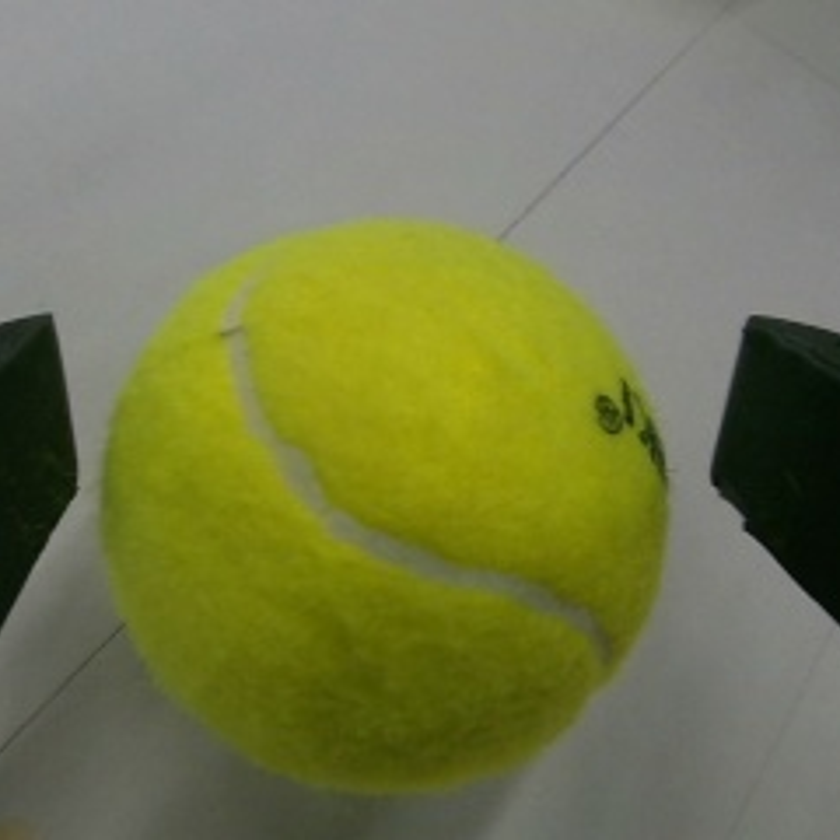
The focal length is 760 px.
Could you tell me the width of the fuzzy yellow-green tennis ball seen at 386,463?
The fuzzy yellow-green tennis ball seen at 386,463: about 5.5 cm.

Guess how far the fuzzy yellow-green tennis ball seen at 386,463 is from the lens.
The fuzzy yellow-green tennis ball seen at 386,463 sits about 6.3 cm away.

